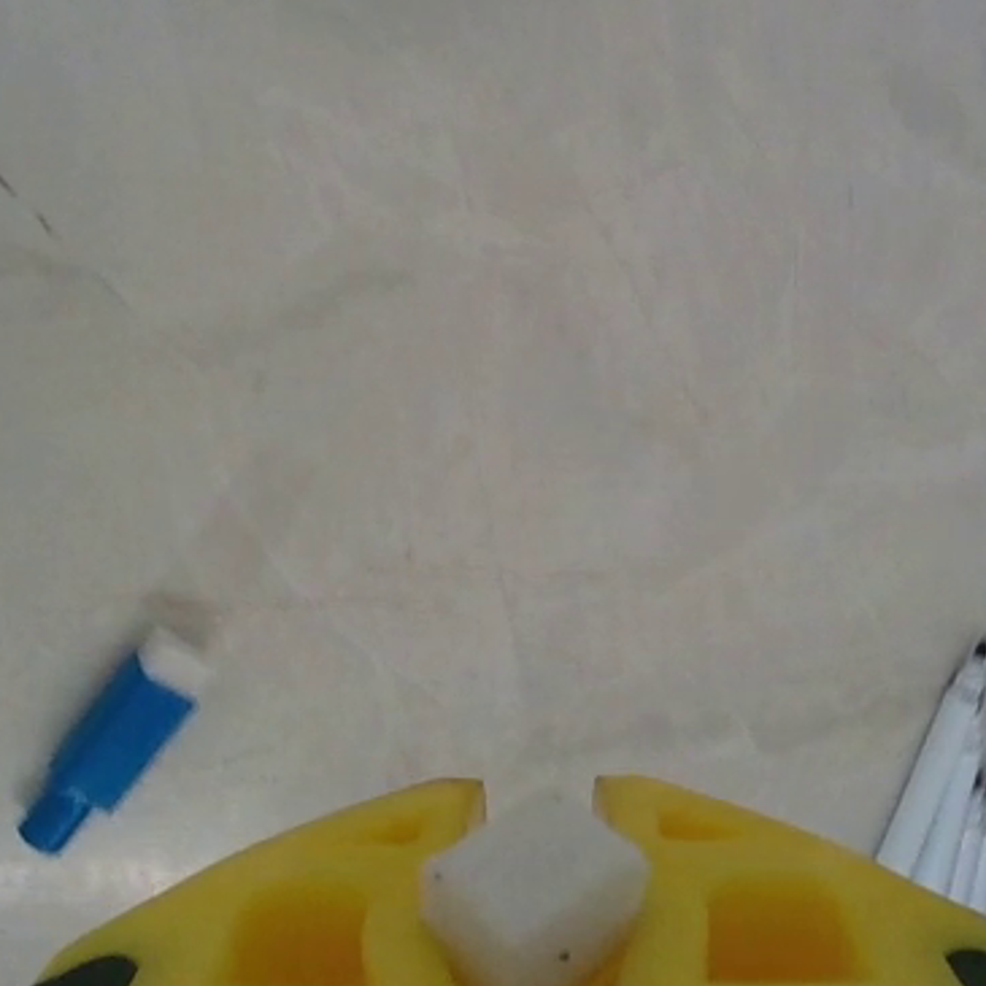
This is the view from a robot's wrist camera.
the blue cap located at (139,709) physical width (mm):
14
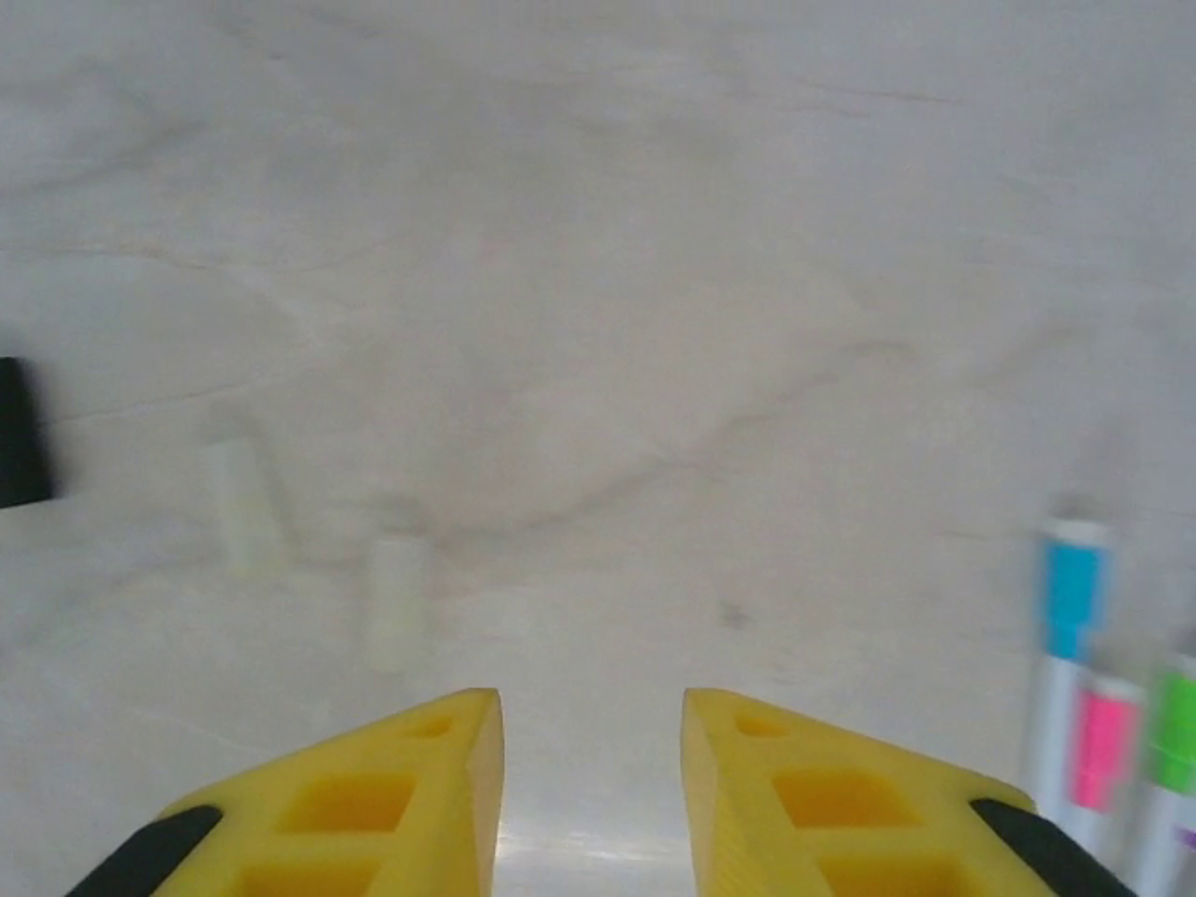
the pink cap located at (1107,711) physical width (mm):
16
